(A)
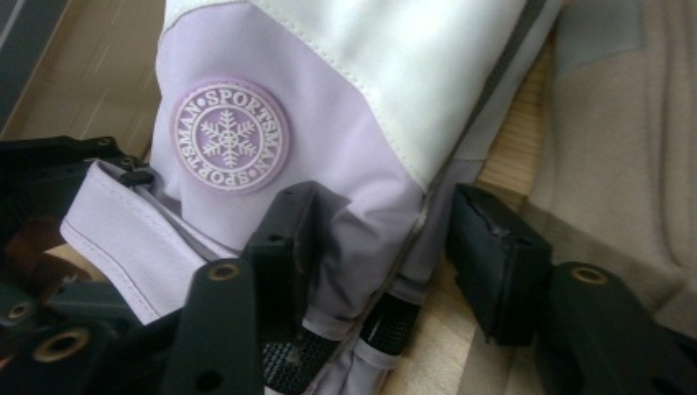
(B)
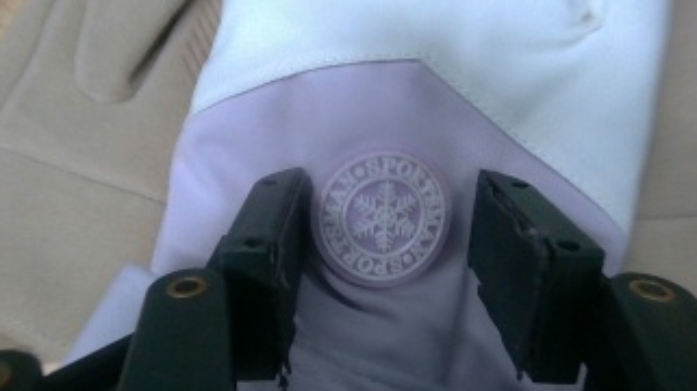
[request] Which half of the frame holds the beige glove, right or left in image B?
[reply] left
